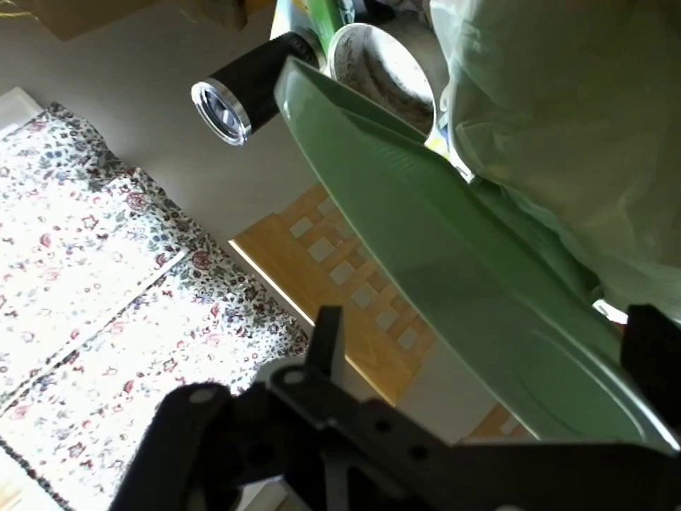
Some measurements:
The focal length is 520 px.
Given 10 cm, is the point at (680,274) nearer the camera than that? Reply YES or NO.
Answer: NO.
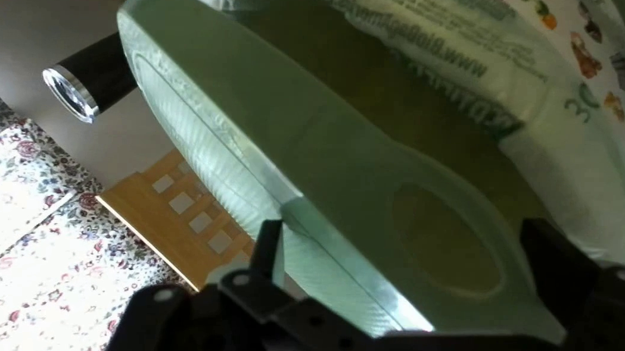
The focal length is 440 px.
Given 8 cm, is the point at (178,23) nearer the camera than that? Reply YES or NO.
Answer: NO.
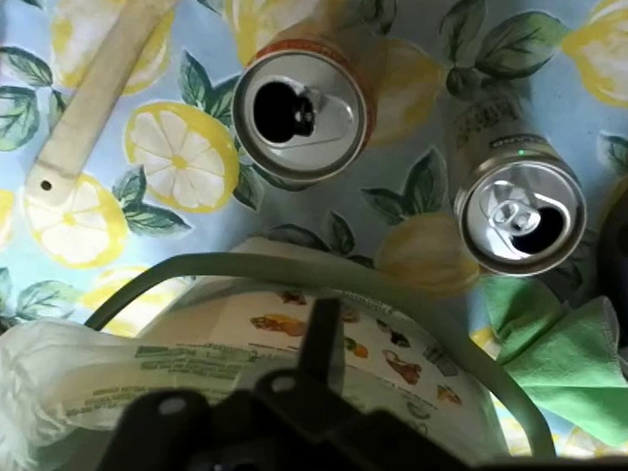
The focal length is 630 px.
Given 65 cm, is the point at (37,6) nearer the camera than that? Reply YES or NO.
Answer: YES.
